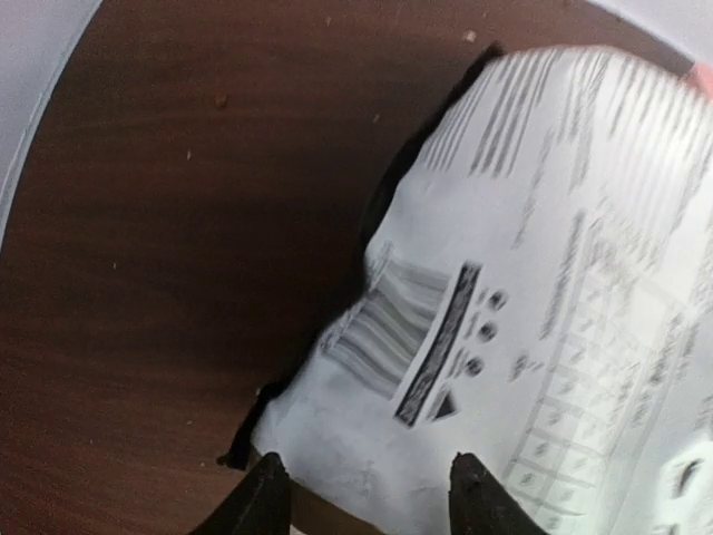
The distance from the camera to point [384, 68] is 10.1 in.
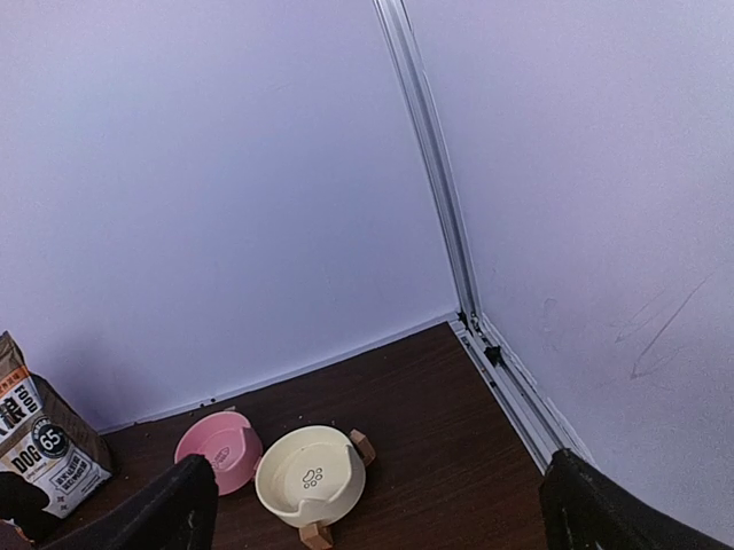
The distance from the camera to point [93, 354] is 23.3 in.
